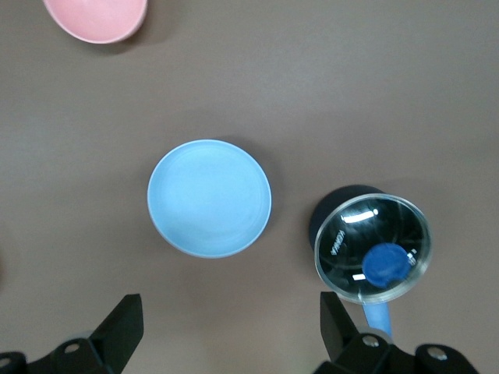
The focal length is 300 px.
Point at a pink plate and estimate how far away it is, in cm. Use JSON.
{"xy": [94, 21], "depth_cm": 43.3}
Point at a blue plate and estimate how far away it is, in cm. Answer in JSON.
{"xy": [210, 198], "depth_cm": 50.3}
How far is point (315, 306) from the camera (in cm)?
55.0
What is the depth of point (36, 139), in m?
0.487
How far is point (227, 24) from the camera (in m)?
0.445
